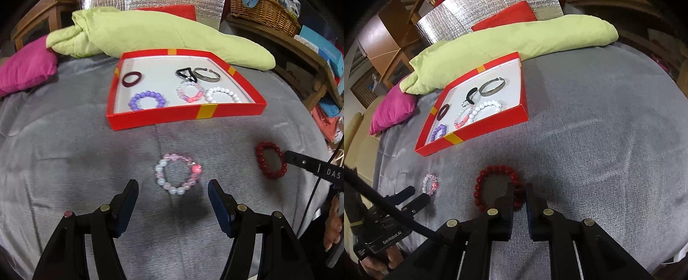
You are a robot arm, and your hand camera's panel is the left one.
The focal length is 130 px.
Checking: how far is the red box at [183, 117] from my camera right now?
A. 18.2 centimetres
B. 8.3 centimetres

A

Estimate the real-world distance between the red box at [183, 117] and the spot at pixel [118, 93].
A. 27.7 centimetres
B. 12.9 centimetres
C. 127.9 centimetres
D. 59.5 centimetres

B

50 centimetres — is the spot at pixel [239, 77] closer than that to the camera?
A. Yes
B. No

A

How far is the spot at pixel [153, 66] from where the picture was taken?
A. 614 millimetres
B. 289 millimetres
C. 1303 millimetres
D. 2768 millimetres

B

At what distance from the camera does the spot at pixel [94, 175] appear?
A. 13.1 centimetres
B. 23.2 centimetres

A

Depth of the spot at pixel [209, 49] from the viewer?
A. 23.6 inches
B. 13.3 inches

B

